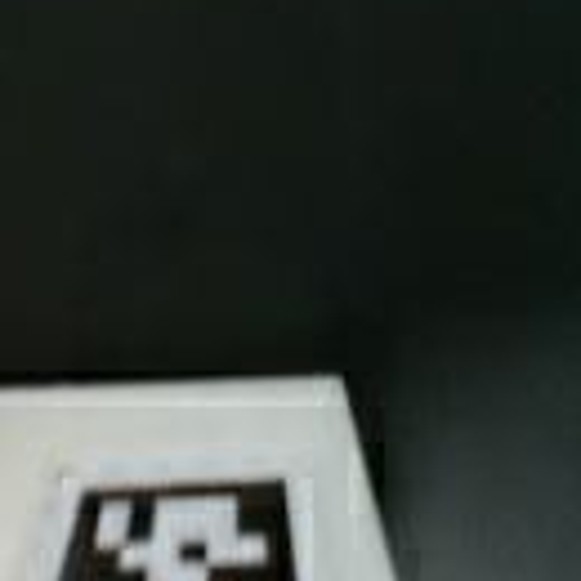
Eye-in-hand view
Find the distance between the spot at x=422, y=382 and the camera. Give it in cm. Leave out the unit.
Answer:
9.3
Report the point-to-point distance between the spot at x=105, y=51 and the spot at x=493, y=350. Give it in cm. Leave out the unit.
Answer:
5.4
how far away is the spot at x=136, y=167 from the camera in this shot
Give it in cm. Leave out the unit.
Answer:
8.7
